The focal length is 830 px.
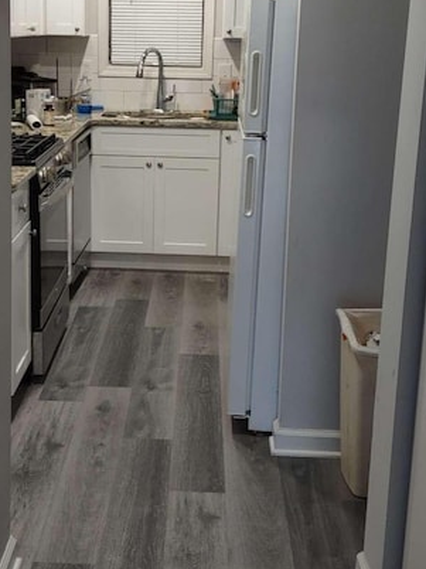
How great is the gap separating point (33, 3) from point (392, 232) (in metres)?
3.21

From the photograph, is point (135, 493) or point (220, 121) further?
point (220, 121)

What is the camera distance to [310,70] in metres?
2.76

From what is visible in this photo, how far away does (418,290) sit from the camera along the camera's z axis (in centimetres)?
200

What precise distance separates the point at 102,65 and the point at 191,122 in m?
0.93

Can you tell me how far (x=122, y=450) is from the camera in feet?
10.0

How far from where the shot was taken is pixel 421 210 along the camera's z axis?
1.93m

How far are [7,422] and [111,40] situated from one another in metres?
3.65

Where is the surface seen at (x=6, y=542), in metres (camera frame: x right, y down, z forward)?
(-0.57, 0.70, 2.31)

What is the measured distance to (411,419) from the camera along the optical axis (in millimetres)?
2078

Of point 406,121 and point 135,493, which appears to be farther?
point 135,493

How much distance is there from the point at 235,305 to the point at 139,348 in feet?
3.23

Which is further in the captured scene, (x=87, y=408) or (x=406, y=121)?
(x=87, y=408)

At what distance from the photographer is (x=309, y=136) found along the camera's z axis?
2827 millimetres

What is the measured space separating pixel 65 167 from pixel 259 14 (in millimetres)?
1479

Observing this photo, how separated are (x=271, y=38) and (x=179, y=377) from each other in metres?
1.57

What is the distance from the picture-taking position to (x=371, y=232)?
293 cm

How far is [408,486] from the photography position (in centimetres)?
212

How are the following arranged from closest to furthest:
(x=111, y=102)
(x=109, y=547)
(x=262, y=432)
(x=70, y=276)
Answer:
(x=109, y=547)
(x=262, y=432)
(x=70, y=276)
(x=111, y=102)

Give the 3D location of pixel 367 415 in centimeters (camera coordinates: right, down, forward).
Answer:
(49, 41, 274)

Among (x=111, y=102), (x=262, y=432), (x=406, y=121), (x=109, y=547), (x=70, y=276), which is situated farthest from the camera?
(x=111, y=102)

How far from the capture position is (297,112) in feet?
9.22

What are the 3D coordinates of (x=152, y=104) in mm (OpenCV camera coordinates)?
(-405, -1203, 5429)
